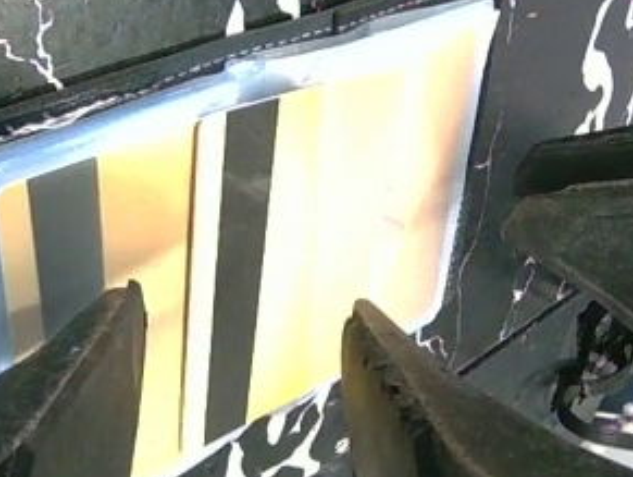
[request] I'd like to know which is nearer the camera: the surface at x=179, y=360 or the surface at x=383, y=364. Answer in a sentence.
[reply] In this photo, of the surface at x=179, y=360 and the surface at x=383, y=364, the one closer to the camera is the surface at x=383, y=364.
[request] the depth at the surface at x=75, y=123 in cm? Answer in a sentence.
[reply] The surface at x=75, y=123 appears at a camera distance of 13.7 cm.
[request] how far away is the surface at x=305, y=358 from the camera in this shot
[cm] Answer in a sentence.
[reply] The picture puts the surface at x=305, y=358 at a depth of 21.2 cm.
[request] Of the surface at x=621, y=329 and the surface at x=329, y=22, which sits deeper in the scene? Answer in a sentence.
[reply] Comparing how far the surface at x=621, y=329 and the surface at x=329, y=22 are from the camera, the farther is the surface at x=621, y=329.
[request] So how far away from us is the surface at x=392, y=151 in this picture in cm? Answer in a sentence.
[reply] The estimated depth of the surface at x=392, y=151 from the camera is 19.7 cm.
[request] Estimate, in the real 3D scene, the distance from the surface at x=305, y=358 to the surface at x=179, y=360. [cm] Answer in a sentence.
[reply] The actual distance between the surface at x=305, y=358 and the surface at x=179, y=360 is close to 4.2 cm.
